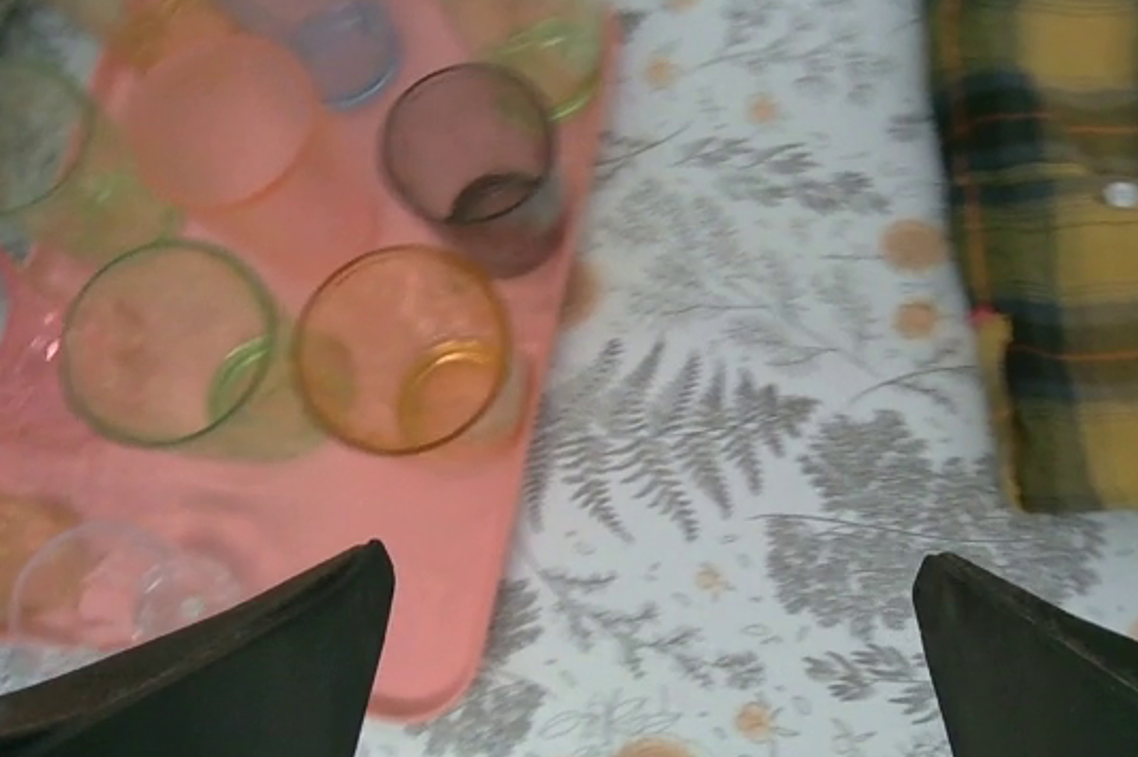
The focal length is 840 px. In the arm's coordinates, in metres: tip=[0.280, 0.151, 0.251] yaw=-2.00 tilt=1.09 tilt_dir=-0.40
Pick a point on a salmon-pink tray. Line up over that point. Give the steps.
Salmon-pink tray: pixel (266, 517)
Where the gripper would land: (688, 621)
Offset right in the image ≈ -0.200 m
Offset up in the image ≈ 0.047 m
Image right, in the arm's axes = (cos(yaw), sin(yaw)) = (cos(-2.00), sin(-2.00)) = (-0.416, -0.909)
Image up, in the arm's axes = (-sin(yaw), cos(yaw)) = (0.909, -0.416)
Move = offset right * image right + offset up * image up = -0.200 * (-0.416, -0.909) + 0.047 * (0.909, -0.416) = (0.126, 0.162) m
New position = tip + move = (0.280, 0.151) + (0.126, 0.162) = (0.406, 0.313) m
Distance to move = sqrt(0.126^2 + 0.162^2) = 0.205 m
Already lined up (within 0.02 m)? 0.205 >= 0.02, so no
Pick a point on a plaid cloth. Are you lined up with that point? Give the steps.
Plaid cloth: pixel (1136, 105)
Where the gripper would land: (688, 621)
Offset right in the image ≈ 0.219 m
Offset up in the image ≈ 0.244 m
Image right, in the arm's axes = (cos(yaw), sin(yaw)) = (cos(-2.00), sin(-2.00)) = (-0.416, -0.909)
Image up, in the arm's axes = (-sin(yaw), cos(yaw)) = (0.909, -0.416)
Move = offset right * image right + offset up * image up = 0.219 * (-0.416, -0.909) + 0.244 * (0.909, -0.416) = (0.131, -0.301) m
New position = tip + move = (0.280, 0.151) + (0.131, -0.301) = (0.411, -0.150) m
Distance to move = sqrt(0.131^2 + (-0.301)^2) = 0.328 m
Lined up (within 0.02 m)? 0.328 >= 0.02, so no
